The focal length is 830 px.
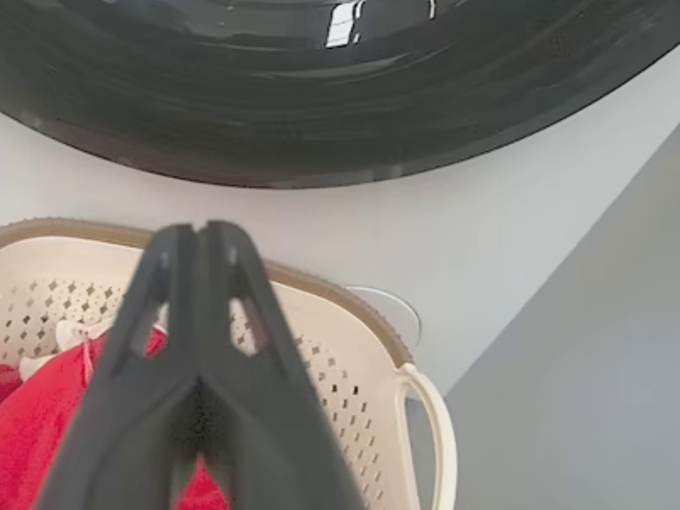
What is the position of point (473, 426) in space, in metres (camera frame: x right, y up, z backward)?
(0.116, -0.149, -0.764)

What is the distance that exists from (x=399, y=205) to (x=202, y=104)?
171mm

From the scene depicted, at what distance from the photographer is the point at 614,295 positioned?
3.248 ft

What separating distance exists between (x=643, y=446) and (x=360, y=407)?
14.88 inches

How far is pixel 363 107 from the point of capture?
17.36 inches

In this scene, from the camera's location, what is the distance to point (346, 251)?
1.900ft

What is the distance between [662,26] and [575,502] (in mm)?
465

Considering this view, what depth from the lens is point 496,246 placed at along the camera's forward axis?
1.930 feet

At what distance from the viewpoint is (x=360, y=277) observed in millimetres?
599

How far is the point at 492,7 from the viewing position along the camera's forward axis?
41.6 centimetres

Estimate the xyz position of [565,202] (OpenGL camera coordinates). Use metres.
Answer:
(0.146, 0.035, -0.563)

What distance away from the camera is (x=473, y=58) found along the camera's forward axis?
42.8cm

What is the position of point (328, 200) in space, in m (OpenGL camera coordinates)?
(-0.006, 0.035, -0.544)

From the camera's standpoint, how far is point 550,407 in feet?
2.70

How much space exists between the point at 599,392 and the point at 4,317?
1.915ft

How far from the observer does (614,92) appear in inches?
17.85
